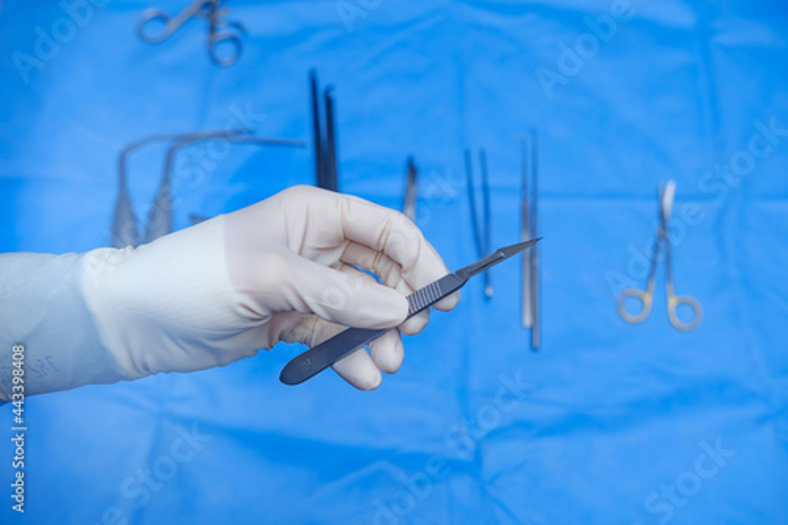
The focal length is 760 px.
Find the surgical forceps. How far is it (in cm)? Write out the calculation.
Pixel: (530, 232)
Opposite edges: (531, 130), (533, 349)
Apparent size = sqrt((533 - 531)^2 + (349 - 130)^2) = 219 px
True size ≈ 16.6 cm
Distance = focal length * true size / apparent size = 760 * 16.6 / 219 = 57.6 cm
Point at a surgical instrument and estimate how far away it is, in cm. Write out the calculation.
Pixel: (367, 336)
Opposite edges: (282, 380), (535, 242)
Apparent size = sqrt((535 - 282)^2 + (380 - 242)^2) = 288 px
True size ≈ 16.6 cm
Distance = focal length * true size / apparent size = 760 * 16.6 / 288 = 43.8 cm
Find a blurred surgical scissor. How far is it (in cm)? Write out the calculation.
Pixel: (669, 273)
Opposite edges: (664, 185), (670, 322)
Apparent size = sqrt((670 - 664)^2 + (322 - 185)^2) = 137 px
True size ≈ 10.1 cm
Distance = focal length * true size / apparent size = 760 * 10.1 / 137 = 56.0 cm
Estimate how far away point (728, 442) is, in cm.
51.6
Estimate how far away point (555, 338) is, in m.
0.540
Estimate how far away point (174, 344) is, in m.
0.456
